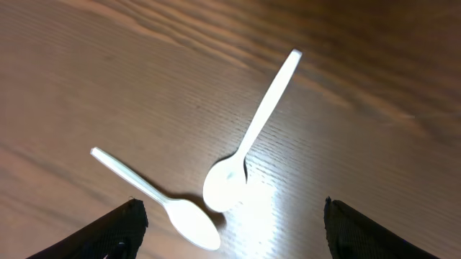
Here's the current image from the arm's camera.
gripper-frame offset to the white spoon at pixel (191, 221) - left by 4.2 centimeters, down by 11.9 centimeters, forward by 10.4 centimeters
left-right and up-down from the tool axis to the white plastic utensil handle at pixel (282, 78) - right by 4.2 centimeters, up by 2.6 centimeters
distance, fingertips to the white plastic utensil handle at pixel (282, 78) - 12.9 centimeters
